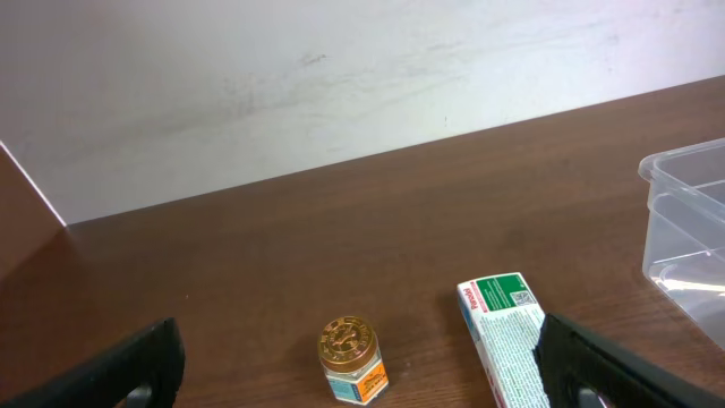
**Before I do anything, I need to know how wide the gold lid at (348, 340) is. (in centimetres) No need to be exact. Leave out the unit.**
4

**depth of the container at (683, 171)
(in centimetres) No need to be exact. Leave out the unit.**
26

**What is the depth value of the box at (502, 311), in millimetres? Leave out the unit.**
263

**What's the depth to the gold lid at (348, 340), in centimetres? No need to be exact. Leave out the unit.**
24

